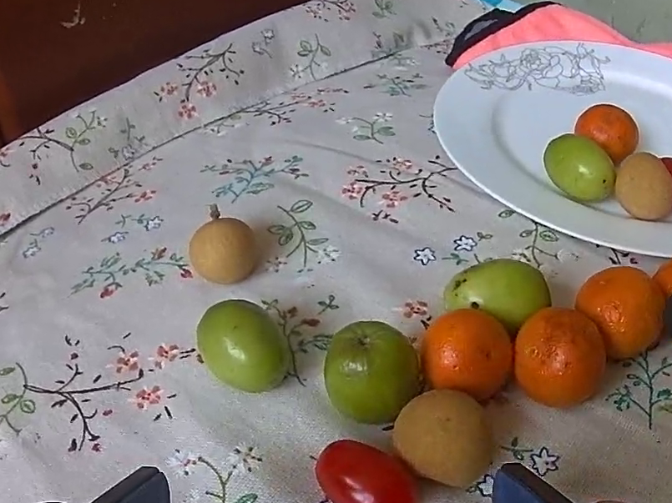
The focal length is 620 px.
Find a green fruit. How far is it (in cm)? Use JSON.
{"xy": [243, 349], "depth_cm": 19.7}
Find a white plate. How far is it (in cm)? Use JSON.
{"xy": [498, 112], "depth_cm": 31.1}
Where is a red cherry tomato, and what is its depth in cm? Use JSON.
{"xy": [359, 477], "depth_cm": 16.6}
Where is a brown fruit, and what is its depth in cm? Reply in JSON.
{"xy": [647, 191], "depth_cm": 23.5}
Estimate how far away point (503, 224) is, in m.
0.259
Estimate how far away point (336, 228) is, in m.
0.266
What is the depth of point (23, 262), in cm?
27.5
